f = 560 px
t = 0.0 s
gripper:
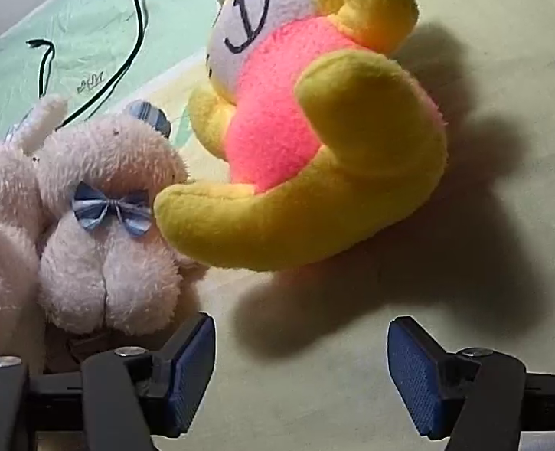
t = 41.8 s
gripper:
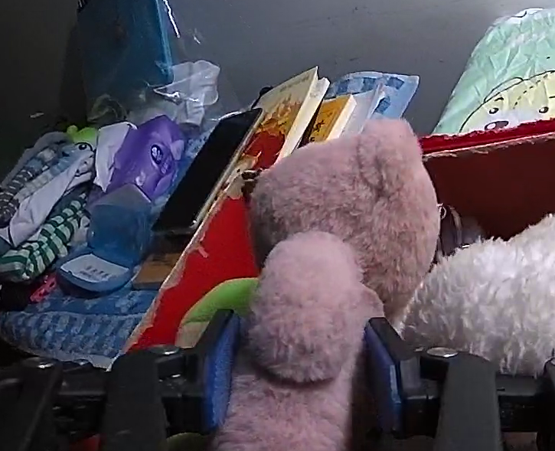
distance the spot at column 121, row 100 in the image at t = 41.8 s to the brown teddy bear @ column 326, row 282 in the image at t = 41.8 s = 79.7 cm
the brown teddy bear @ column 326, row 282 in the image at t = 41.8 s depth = 11.8 cm
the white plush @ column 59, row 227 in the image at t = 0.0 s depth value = 27.5 cm
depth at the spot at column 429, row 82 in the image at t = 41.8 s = 68.8 cm
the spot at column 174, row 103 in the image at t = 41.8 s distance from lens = 79.7 cm
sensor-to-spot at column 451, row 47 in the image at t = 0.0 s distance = 30.5 cm
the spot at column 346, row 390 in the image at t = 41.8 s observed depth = 11.3 cm
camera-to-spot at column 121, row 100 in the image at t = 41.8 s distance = 84.7 cm
